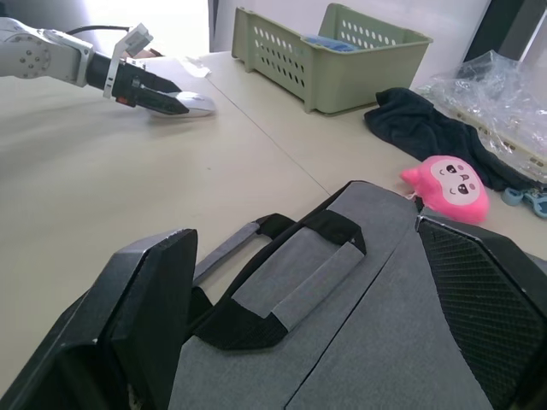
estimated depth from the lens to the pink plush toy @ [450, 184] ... 397 mm
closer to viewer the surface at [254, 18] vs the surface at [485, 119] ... The surface at [485, 119]
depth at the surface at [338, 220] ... 326 mm
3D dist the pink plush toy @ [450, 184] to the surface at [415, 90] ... 265 mm
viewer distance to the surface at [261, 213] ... 389 mm
